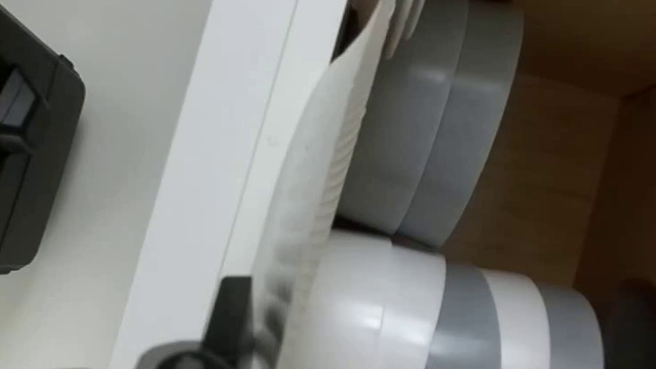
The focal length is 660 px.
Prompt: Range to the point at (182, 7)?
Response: 60.8 cm.

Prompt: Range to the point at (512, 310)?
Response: 41.2 cm.

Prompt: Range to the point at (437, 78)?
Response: 39.0 cm.

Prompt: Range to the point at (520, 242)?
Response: 59.3 cm.

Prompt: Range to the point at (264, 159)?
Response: 25.3 cm.

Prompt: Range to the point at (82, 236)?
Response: 58.5 cm.

